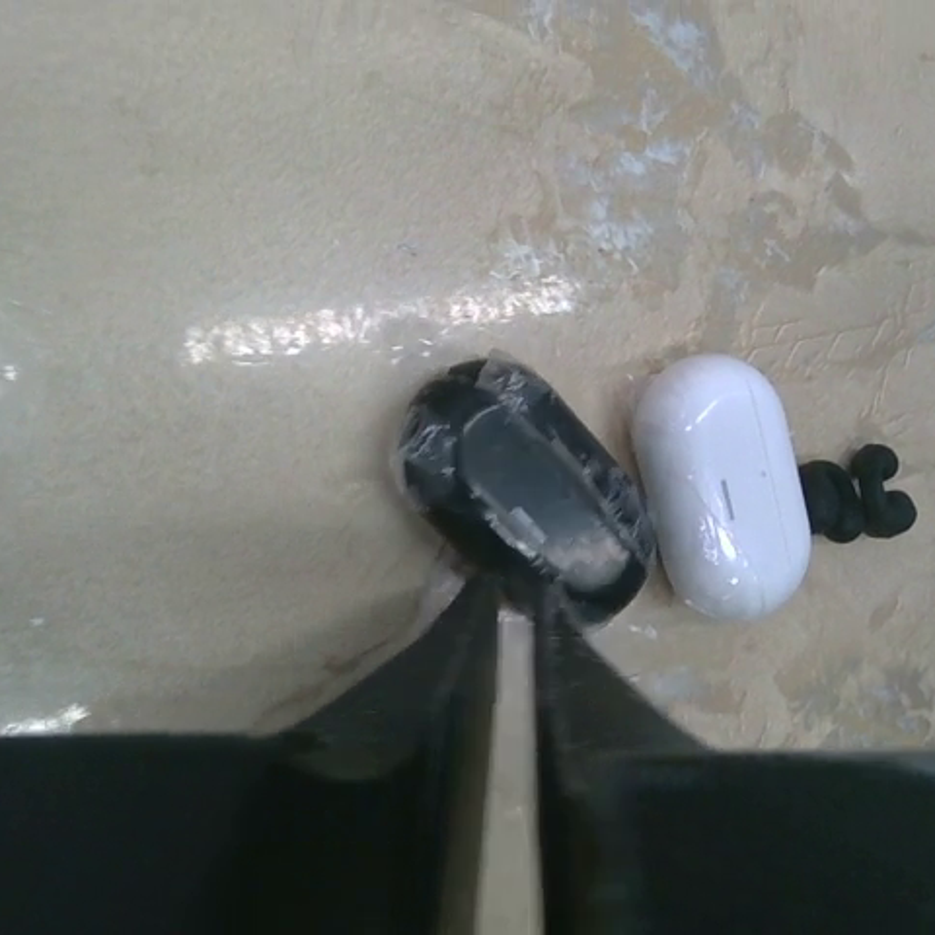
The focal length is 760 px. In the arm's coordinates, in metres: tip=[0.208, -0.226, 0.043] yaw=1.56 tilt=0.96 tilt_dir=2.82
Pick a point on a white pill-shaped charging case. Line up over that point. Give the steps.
White pill-shaped charging case: pixel (713, 448)
Spot straight below the gripper: (488, 591)
Error right in the picture ≈ 0.054 m
Error up in the picture ≈ 0.032 m
Picture right, in the arm's axes = (cos(yaw), sin(yaw)) = (cos(1.56), sin(1.56)) = (0.011, 1.000)
Picture up, in the arm's axes = (-sin(yaw), cos(yaw)) = (-1.000, 0.011)
Move = error right × picture right + error up × picture up = 0.054 × (0.011, 1.000) + 0.032 × (-1.000, 0.011) = (-0.031, 0.054) m
New position = tip + move = (0.208, -0.226) + (-0.031, 0.054) = (0.177, -0.172) m
Length of the move = √((-0.031)² + 0.054²) = 0.062 m
Already lined up (within 0.02 m)? 0.062 ≥ 0.02, so no
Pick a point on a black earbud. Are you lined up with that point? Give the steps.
Black earbud: pixel (887, 507)
Spot straight below the gripper: (488, 591)
Error right in the picture ≈ 0.119 m
Error up in the picture ≈ 0.019 m
Picture right, in the arm's axes = (cos(yaw), sin(yaw)) = (cos(1.56), sin(1.56)) = (0.011, 1.000)
Picture up, in the arm's axes = (-sin(yaw), cos(yaw)) = (-1.000, 0.011)
Move = error right × picture right + error up × picture up = 0.119 × (0.011, 1.000) + 0.019 × (-1.000, 0.011) = (-0.018, 0.119) m
New position = tip + move = (0.208, -0.226) + (-0.018, 0.119) = (0.190, -0.107) m
Length of the move = √((-0.018)² + 0.119²) = 0.120 m
Lined up (within 0.02 m)? 0.120 ≥ 0.02, so no
